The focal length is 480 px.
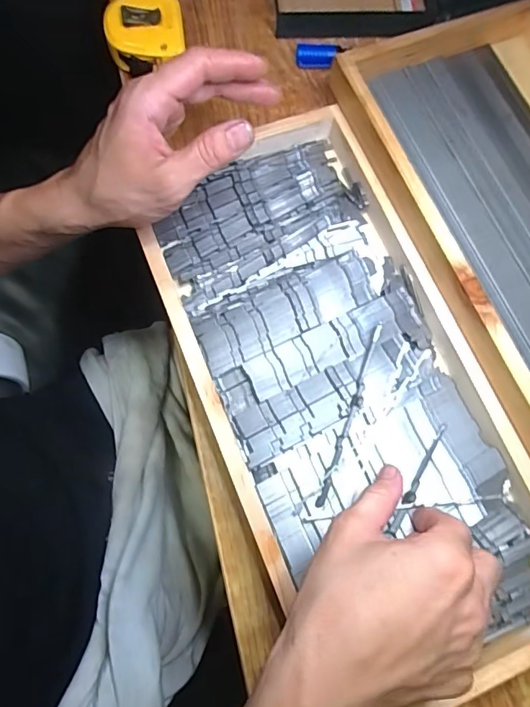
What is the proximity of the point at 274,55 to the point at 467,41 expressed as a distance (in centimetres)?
17.0

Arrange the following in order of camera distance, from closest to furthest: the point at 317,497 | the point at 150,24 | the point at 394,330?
1. the point at 317,497
2. the point at 394,330
3. the point at 150,24

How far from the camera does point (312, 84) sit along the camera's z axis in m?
0.446

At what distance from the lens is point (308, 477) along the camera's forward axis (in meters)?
0.335

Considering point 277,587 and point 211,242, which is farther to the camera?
point 211,242

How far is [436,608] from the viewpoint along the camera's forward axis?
0.753 feet

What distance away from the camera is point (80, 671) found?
1.395ft

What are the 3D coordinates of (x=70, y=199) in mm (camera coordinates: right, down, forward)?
(-130, -103, 322)

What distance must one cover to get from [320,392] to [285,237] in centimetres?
12.7

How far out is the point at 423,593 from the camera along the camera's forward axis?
9.07 inches

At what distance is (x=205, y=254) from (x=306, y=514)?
20.9 cm

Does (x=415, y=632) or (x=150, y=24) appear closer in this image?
(x=415, y=632)

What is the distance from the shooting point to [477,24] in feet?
1.324

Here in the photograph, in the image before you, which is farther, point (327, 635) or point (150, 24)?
point (150, 24)

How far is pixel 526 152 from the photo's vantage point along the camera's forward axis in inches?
15.73

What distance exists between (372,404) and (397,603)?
0.468ft

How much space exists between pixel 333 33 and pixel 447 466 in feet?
1.324

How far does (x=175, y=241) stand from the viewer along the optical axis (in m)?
0.385

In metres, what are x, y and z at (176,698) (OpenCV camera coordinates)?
(-0.086, 0.334, 0.465)

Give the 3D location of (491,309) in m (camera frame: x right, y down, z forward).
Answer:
(0.154, -0.030, 0.327)

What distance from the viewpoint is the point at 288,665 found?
0.230 m

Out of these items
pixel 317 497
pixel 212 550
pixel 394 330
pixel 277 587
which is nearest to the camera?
pixel 277 587

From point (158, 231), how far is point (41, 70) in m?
0.748
